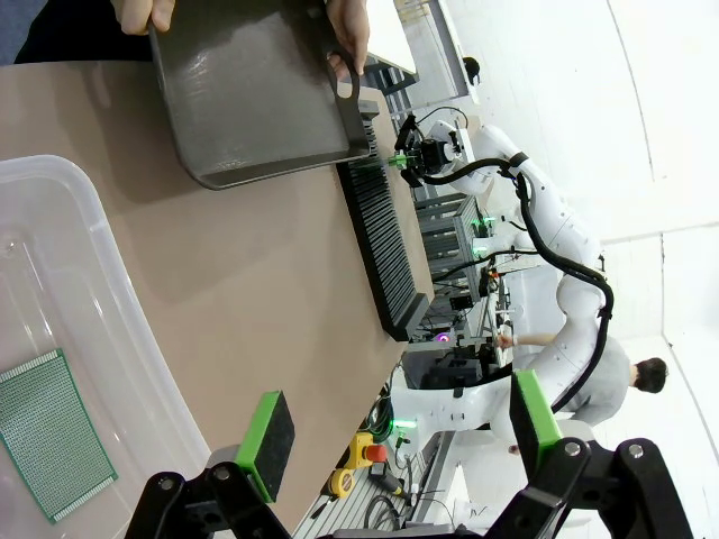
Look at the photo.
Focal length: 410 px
### dist the spot at (243, 100) to the spot at (464, 325)? I need it in centimetres.
287.4

### Quick one: depth of the spot at (267, 377)? I need it in centimetres.
48.1

### Estimate the camera's range to the spot at (30, 168). I need it in centimetres.
16.7

### I'm wondering how far the spot at (30, 168) is from the spot at (552, 500). I need it in centimetres.
26.4

### How far is the spot at (267, 377) to the spot at (49, 425)? I need it in centimetres.
27.9

### Which object lies further away from the lens, the spot at (464, 325) or the spot at (552, 500)?
spot at (464, 325)

### Depth of the spot at (49, 425) from the viewer? I need it in centimetres.
23.0

### Which object has the greater depth, the spot at (243, 100) or the spot at (518, 54)?
spot at (518, 54)

